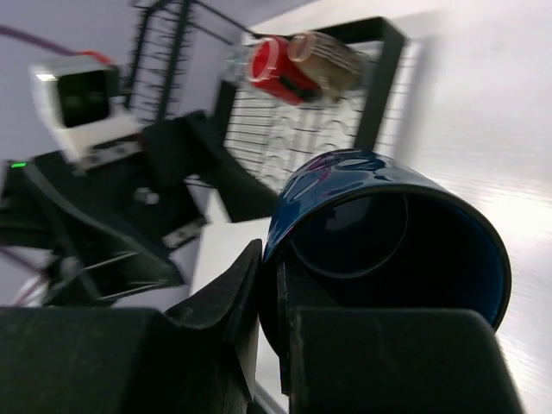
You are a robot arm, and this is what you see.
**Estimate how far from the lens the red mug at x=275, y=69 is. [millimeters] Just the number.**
494

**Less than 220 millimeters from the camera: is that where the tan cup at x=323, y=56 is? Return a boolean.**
false

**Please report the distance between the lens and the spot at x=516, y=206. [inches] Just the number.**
13.2

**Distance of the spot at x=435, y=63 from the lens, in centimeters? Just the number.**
42.0

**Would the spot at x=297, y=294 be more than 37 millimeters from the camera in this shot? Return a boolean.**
true

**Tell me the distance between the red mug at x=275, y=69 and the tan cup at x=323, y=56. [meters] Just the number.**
0.083

